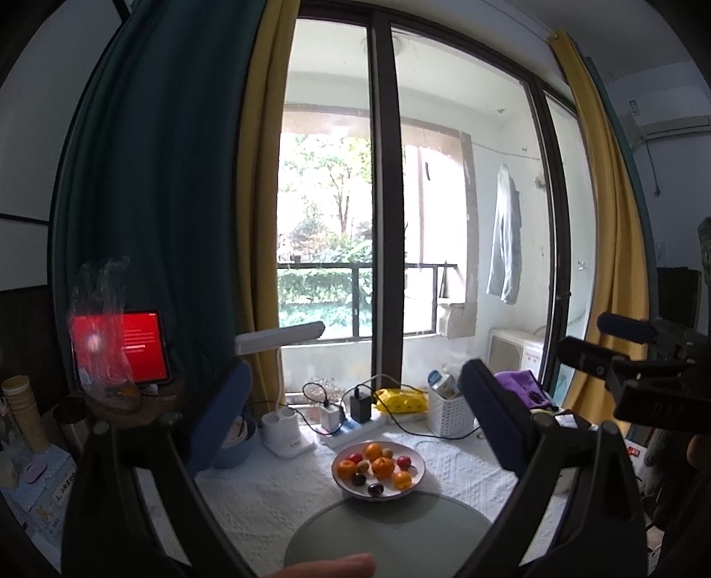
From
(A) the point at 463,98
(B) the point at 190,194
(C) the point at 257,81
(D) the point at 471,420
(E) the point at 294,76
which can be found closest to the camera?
(C) the point at 257,81

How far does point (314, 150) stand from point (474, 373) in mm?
736

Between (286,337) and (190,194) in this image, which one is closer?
(286,337)

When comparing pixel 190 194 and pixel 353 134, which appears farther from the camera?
pixel 353 134

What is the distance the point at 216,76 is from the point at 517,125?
114.7 cm

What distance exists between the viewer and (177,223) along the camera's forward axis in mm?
504

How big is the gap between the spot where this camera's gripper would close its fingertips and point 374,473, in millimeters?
433

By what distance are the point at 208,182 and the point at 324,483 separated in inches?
24.69

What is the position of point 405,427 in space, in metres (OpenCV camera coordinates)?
(0.132, 0.354, 0.614)

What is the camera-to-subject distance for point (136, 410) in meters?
0.35

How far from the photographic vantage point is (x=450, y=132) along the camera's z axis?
2.575 ft

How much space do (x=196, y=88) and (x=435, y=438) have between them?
0.99m

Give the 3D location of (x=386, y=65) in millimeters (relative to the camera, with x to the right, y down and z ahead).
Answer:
(107, -708, 654)

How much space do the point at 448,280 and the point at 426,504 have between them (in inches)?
27.41

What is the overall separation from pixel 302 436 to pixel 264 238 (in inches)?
17.77

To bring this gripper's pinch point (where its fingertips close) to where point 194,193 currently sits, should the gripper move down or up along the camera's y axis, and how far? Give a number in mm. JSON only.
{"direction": "up", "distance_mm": 230}

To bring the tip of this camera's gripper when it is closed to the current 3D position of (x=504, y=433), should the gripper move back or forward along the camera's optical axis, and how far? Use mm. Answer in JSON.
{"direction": "back", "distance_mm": 61}

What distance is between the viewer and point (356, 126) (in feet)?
2.33

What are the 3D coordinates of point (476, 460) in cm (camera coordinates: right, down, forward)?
(25.9, 36.4, 44.3)

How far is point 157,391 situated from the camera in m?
0.45

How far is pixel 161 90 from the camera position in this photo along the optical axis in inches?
15.76

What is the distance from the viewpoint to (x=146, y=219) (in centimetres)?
46.9

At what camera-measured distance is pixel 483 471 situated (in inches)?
15.90

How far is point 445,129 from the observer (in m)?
0.78

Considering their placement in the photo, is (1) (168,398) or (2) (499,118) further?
(2) (499,118)

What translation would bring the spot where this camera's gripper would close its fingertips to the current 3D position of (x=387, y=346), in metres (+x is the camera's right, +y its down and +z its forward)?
(0.093, 0.126, 0.591)

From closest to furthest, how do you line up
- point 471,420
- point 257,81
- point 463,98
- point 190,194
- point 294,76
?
point 257,81 < point 190,194 < point 471,420 < point 294,76 < point 463,98
